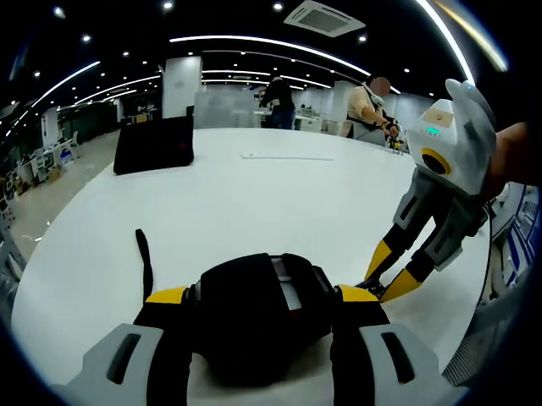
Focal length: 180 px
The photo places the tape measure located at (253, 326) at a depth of 68 millimeters.
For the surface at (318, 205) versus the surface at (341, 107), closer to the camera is the surface at (318, 205).
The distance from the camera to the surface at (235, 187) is 341 millimeters.
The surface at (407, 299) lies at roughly 143 millimeters from the camera.
